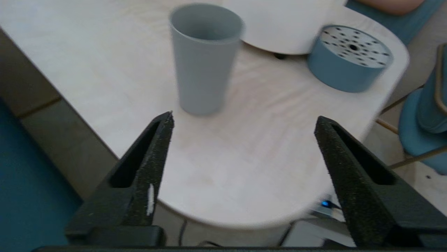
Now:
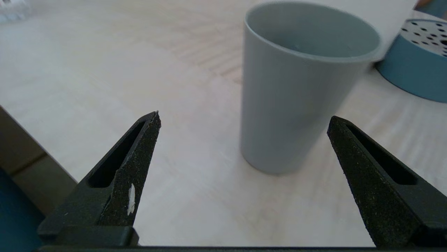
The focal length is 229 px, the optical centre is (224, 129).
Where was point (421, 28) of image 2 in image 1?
[340, 33]
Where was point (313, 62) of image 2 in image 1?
[196, 39]
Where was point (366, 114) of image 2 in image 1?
[279, 89]
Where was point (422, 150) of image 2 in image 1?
[304, 117]
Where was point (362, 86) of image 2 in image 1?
[288, 71]
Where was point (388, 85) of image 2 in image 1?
[308, 72]
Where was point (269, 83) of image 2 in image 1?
[180, 50]
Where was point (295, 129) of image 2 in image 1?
[200, 82]
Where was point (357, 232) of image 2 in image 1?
[232, 152]
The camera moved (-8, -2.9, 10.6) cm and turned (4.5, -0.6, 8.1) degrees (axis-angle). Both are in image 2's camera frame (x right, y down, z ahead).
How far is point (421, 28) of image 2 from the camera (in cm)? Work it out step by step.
Same point in image 1: (340, 33)
Lens distortion: small
Corrected for the turn = (340, 33) rotated by (-4.5, 0.6, -8.1) degrees = (326, 38)
Parallax in x = 326 - 421 = -95 px
Pixels from centre = 326 - 224 = 102 px
Depth = (focal length * move right - pixels from centre * move ahead) / parallax = (229 * (-8) - 102 * 10.6) / (-95) = (-1832 - 1081.2) / (-95) = -2913.2 / (-95) = 30.7 cm
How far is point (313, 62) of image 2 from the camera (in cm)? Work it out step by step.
Same point in image 1: (196, 39)
Lens distortion: small
Corrected for the turn = (196, 39) rotated by (-4.5, 0.6, -8.1) degrees = (188, 64)
Parallax in x = 188 - 313 = -125 px
Pixels from centre = 188 - 224 = -36 px
Depth = (focal length * move right - pixels from centre * move ahead) / parallax = (229 * (-8) - (-36) * 10.6) / (-125) = (-1832 - (-381.6)) / (-125) = -1450.4 / (-125) = 11.6 cm
